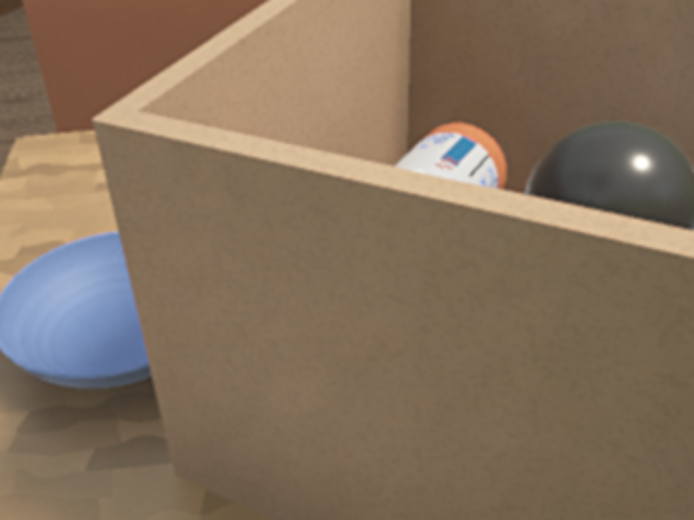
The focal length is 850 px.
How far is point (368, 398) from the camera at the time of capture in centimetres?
35.0

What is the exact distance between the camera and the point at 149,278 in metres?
0.374

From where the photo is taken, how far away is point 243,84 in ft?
1.331

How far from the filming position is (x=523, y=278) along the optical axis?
11.06 inches

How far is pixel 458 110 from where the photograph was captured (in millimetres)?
591

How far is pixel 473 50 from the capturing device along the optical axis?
0.563 m

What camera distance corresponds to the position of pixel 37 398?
0.515 m

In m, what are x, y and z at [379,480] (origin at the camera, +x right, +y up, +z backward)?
(0.014, -0.099, -0.378)

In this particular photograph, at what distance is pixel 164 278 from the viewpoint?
0.369 m

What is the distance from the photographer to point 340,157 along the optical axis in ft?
0.992

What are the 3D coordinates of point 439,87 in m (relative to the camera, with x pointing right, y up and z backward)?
(0.061, 0.117, -0.588)
